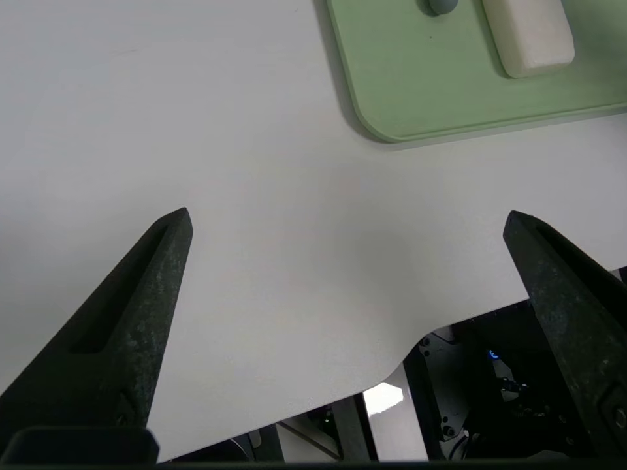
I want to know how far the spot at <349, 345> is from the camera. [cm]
About 29.2 centimeters from the camera.
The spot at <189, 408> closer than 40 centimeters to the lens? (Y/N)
Y.
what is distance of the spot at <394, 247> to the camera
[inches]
It's 12.3 inches away.
